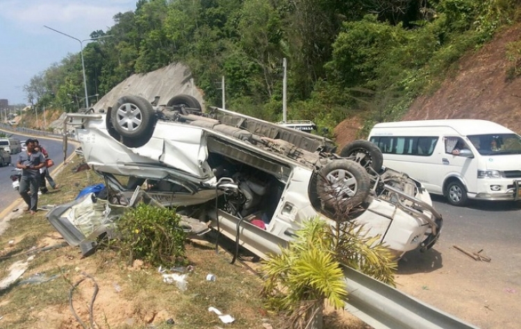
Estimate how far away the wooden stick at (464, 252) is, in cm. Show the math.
Opposite edges: (453, 245), (480, 260)
Actual size ≈ 45.2 cm
Apparent size = √((480 - 453)² + (260 - 245)²) = 31 px
Focal length ≈ 450 px
Depth = focal length · actual size / apparent size = 450 · 45.2 / 31 = 656.1 cm
